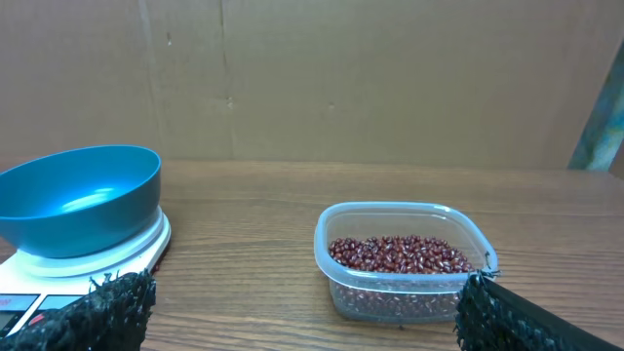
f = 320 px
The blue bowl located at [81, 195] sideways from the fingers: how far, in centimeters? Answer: Left 29.5 centimeters.
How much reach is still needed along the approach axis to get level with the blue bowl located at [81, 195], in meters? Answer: Around 0.282 meters.
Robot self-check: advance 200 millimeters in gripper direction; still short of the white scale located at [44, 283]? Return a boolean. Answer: False
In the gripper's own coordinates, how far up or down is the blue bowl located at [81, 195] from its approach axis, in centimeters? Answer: Down 12.2 centimeters.
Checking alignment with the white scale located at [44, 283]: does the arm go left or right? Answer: Left.
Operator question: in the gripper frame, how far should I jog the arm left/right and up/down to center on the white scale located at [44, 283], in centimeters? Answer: Left 26.0 centimeters, down 15.3 centimeters.
